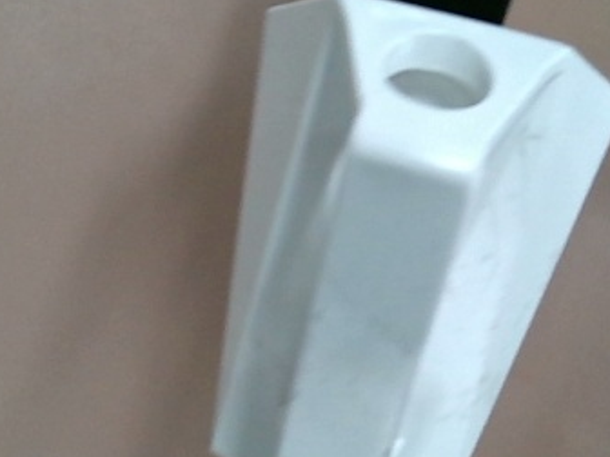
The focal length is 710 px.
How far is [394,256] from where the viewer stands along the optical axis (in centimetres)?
18.0

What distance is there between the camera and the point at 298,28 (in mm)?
222

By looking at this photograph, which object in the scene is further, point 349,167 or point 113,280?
point 113,280

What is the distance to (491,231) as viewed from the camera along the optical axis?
0.191 meters

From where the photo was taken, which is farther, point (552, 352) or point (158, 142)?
point (552, 352)

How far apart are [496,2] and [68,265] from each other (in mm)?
377

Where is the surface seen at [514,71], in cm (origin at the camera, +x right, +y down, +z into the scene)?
(5.7, -4.3, 19.0)

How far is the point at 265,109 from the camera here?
0.753 ft

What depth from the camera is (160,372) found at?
537 millimetres

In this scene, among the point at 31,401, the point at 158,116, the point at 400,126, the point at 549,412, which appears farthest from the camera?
the point at 549,412

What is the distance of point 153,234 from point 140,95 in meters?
0.106

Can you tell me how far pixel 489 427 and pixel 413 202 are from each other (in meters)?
0.518

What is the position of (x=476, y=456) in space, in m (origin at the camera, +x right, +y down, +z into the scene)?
(0.157, 0.208, 0.629)

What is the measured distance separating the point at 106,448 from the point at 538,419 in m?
0.391

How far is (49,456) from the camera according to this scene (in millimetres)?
509

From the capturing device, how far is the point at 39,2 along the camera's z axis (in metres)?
0.515

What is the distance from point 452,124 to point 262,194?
0.229ft

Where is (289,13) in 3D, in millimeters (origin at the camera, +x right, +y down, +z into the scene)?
(-5, -70, 233)

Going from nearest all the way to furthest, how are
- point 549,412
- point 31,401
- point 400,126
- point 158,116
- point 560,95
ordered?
point 400,126 → point 560,95 → point 31,401 → point 158,116 → point 549,412

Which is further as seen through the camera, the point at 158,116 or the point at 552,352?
the point at 552,352

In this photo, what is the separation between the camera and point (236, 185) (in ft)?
1.836

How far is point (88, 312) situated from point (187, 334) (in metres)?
0.076

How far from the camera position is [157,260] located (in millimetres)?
538
